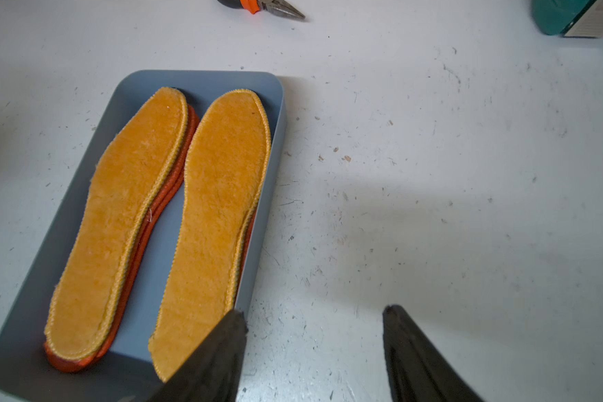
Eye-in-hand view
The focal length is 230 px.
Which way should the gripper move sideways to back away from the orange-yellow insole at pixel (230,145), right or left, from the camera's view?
Right.
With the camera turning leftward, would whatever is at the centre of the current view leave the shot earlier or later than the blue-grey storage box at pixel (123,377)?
Earlier.
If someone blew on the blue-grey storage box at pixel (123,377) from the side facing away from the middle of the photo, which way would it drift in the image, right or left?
Right.
